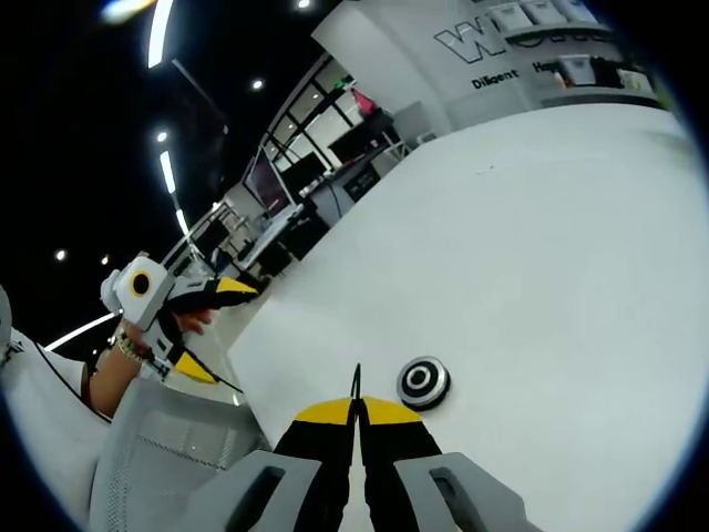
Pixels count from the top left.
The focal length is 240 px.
The distance between the lens and pixel column 380, row 162 is 214 centimeters.
In this image, pixel column 233, row 215 is behind pixel column 171, row 213 by roughly 119 centimeters.
Pixel column 216, row 242 appears at a camera distance of 315 centimeters.
As far as I can tell, pixel column 444, row 384 is 15 centimeters from the camera.
